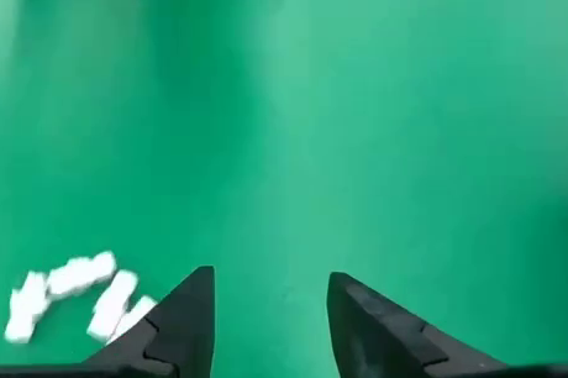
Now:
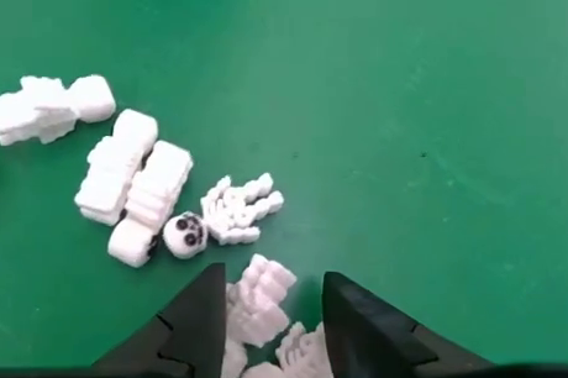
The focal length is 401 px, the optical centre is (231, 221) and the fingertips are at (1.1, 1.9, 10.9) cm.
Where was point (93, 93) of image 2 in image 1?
[104, 264]
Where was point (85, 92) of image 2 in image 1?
[100, 263]
